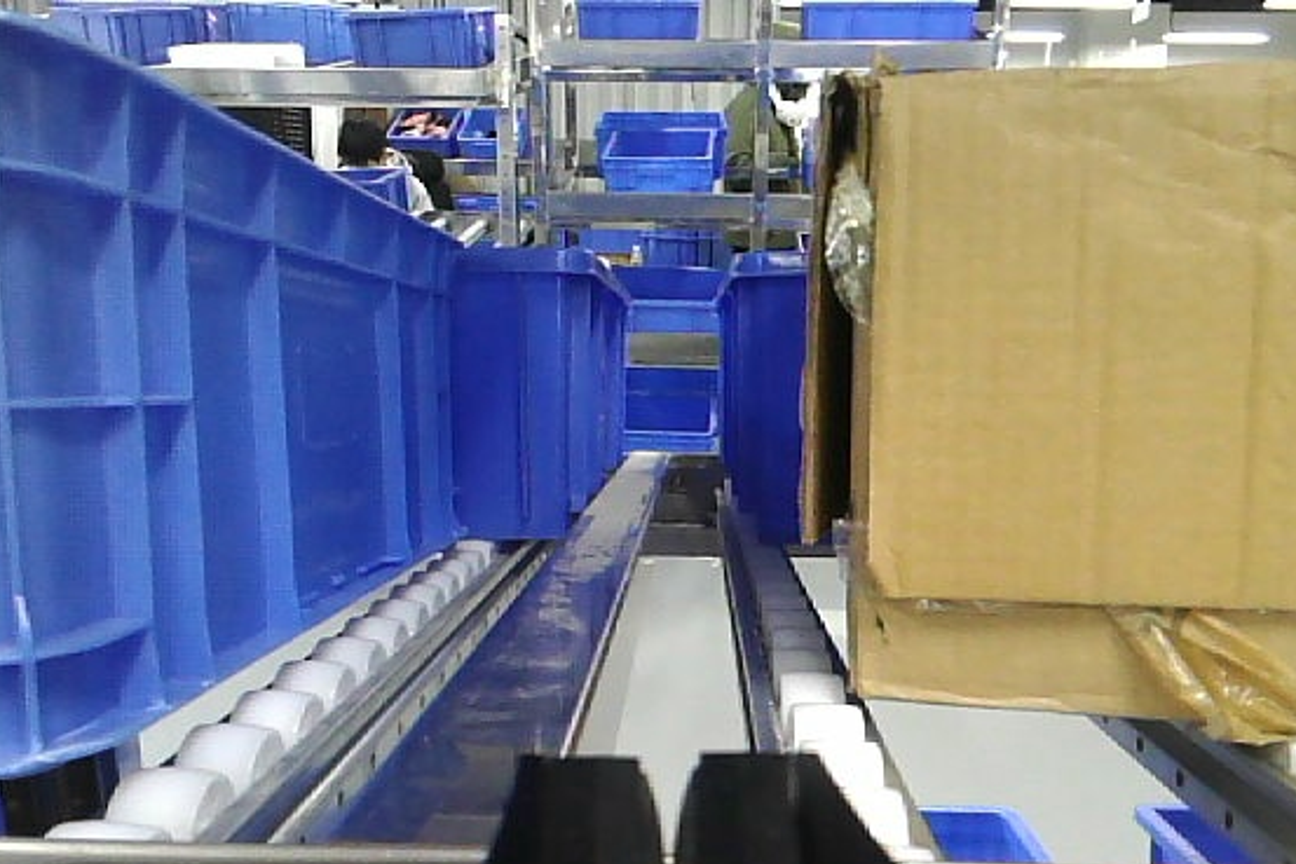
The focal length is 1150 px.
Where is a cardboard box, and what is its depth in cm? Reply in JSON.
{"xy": [1114, 378], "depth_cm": 33.8}
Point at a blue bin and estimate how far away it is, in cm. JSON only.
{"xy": [132, 448], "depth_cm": 28.6}
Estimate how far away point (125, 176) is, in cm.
27.8
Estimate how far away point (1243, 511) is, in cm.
33.9
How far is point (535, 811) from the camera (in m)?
0.100
